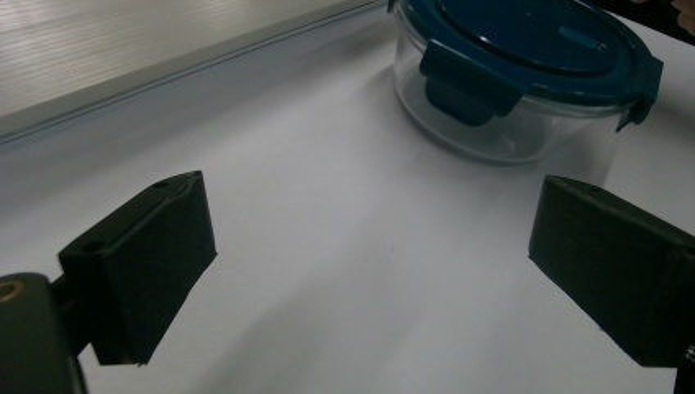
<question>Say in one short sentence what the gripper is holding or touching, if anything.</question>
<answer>The gripper is not holding anything.</answer>
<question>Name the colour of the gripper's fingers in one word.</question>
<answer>Black</answer>
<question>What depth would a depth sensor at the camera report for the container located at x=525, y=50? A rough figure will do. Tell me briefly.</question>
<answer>From the viewpoint of this photo, the container located at x=525, y=50 is 0.18 metres away.</answer>
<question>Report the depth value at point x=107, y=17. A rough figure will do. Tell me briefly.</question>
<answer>The depth of point x=107, y=17 is 0.22 metres.</answer>
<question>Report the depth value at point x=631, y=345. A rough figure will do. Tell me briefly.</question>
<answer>Looking through the camera, point x=631, y=345 is about 0.07 metres away.</answer>
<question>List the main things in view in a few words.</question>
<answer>Lidded clear container, gripper fingers, white surface, pale wood-grain panel</answer>
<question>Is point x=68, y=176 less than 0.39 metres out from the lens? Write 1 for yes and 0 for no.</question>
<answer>1</answer>
